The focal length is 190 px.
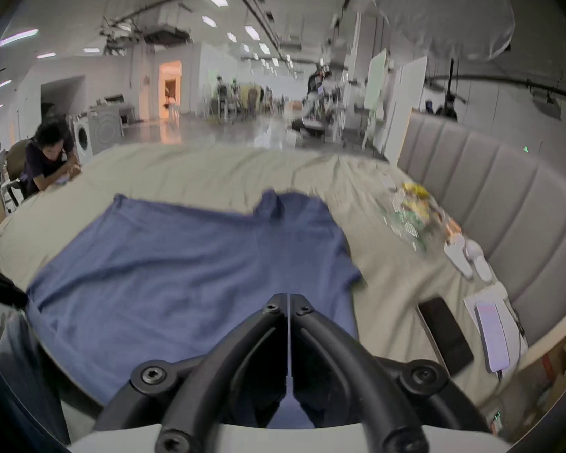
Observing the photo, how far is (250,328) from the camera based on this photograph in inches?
2.97

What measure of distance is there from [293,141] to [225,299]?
314.5 cm

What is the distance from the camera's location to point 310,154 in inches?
37.44

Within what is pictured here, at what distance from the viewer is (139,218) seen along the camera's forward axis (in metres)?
0.399

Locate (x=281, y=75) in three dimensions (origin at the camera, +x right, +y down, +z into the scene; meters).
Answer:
(-0.090, -5.417, 5.584)

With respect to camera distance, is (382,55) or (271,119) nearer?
(382,55)

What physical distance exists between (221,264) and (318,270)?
0.576ft

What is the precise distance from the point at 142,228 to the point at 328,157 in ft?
2.848

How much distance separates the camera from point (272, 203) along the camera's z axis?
1.505ft

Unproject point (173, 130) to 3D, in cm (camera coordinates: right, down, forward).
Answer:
(-278.2, -235.1, 398.4)

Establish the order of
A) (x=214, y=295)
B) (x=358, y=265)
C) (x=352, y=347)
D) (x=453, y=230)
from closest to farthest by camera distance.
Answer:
(x=352, y=347) < (x=214, y=295) < (x=358, y=265) < (x=453, y=230)

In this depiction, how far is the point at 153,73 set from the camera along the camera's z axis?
4.558m

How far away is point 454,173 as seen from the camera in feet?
1.666

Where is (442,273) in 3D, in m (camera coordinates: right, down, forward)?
(0.361, 0.116, 0.336)

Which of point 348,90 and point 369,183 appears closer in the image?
point 369,183

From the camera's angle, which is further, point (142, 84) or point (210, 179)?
point (142, 84)

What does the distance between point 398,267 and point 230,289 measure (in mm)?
330

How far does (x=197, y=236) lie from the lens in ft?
1.252

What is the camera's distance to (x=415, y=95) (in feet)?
5.816

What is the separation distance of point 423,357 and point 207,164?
2.850 feet

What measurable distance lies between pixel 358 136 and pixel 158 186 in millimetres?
4935

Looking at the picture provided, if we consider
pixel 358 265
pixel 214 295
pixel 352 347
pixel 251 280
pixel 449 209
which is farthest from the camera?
pixel 449 209

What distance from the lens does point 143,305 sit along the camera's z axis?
0.241 meters
